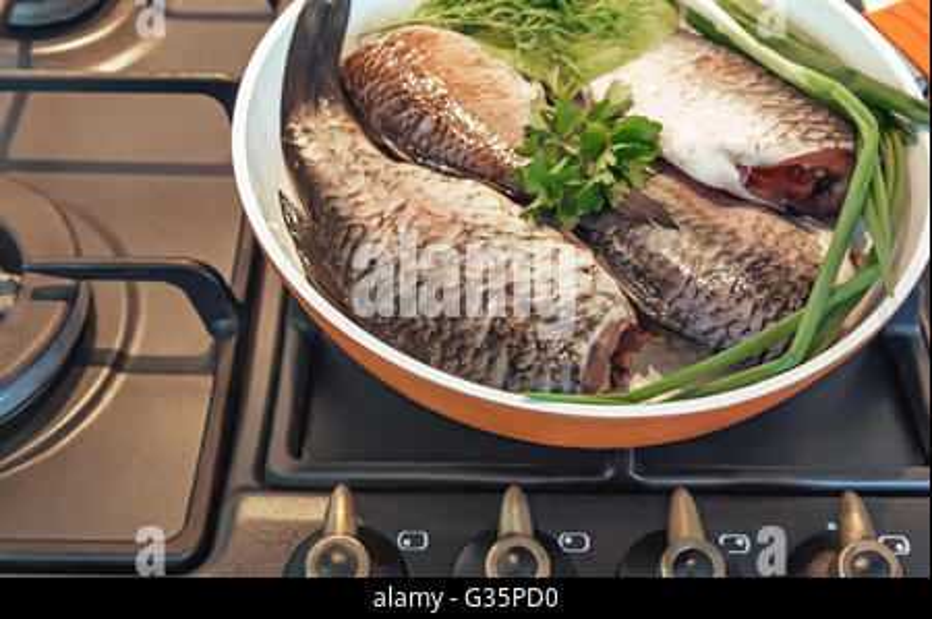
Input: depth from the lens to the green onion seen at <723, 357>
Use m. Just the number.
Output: 0.489
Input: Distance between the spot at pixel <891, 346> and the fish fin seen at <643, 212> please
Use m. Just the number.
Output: 0.122
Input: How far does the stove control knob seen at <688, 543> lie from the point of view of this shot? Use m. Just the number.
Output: 0.458
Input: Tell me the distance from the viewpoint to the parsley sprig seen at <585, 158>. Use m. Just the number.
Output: 0.531
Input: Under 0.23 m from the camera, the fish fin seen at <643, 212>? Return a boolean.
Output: False
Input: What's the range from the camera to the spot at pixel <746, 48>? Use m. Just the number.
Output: 0.559
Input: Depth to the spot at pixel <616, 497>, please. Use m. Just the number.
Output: 0.513
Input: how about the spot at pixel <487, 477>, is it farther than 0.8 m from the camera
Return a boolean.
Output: False
